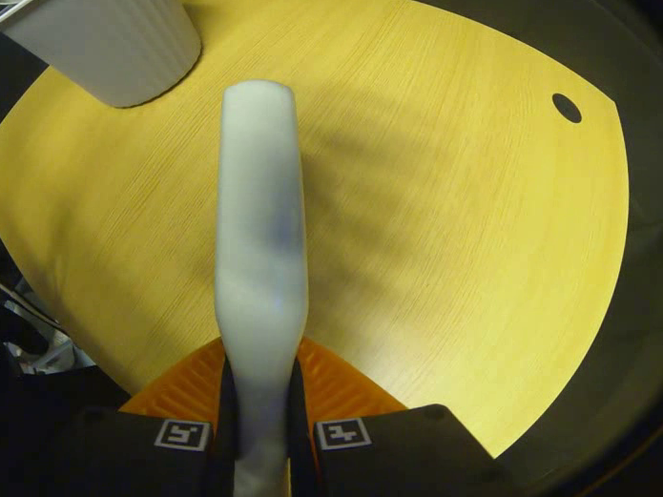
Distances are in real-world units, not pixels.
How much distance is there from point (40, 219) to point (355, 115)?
0.318m

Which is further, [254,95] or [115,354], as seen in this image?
[115,354]

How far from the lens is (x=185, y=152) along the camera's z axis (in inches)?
8.28

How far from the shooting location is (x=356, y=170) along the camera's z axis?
217 millimetres

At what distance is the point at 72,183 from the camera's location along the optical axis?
0.201 metres

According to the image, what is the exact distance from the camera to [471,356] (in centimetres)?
20.4

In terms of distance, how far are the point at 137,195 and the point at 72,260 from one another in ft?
0.313

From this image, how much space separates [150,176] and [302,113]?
0.138 metres

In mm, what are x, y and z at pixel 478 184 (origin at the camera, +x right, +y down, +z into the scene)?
(122, -53, 222)

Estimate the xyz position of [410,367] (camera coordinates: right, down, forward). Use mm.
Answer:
(62, 98, 204)

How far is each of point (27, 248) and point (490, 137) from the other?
46.2 cm

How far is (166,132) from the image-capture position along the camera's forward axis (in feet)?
0.692

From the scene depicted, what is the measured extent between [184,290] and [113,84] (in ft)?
0.682

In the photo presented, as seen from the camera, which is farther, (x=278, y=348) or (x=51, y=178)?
(x=51, y=178)

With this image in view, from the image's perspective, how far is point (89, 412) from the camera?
2.27 inches

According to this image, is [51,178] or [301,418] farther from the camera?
[51,178]

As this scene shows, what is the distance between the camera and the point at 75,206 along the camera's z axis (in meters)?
0.200

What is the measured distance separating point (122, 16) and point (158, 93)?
3.99 inches

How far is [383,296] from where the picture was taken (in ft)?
0.687

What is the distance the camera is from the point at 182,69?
20.5 centimetres

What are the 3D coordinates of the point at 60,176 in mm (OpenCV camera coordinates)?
(-258, -77, 201)
